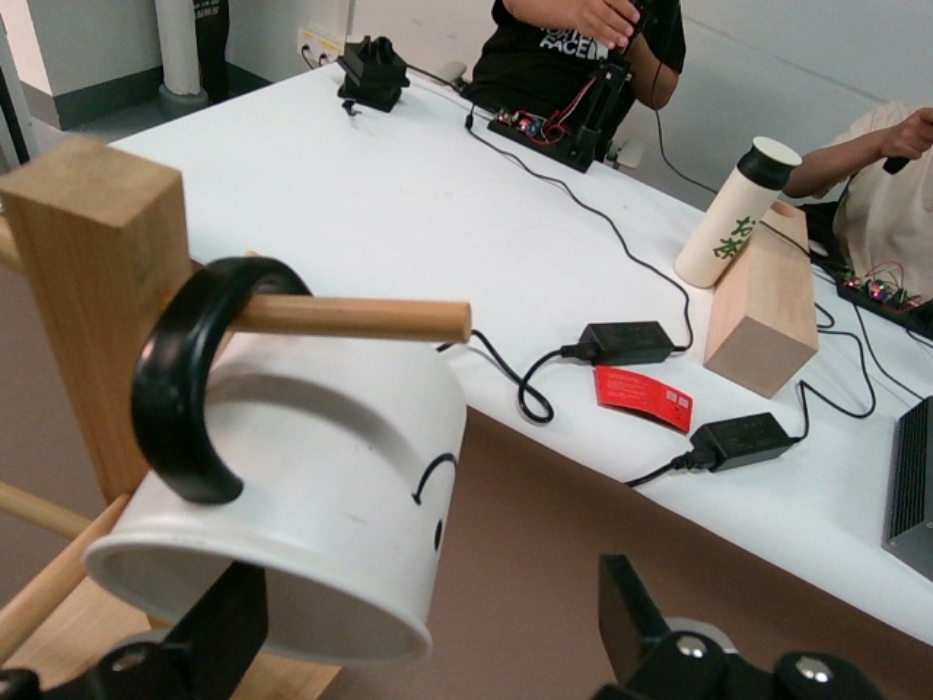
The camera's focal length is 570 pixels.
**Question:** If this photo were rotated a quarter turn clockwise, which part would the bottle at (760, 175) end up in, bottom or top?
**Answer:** Bottom.

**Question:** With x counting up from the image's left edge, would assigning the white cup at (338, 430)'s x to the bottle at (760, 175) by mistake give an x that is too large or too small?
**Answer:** Too small.

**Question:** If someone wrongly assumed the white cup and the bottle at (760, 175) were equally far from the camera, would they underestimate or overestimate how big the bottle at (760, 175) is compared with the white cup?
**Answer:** Underestimate.

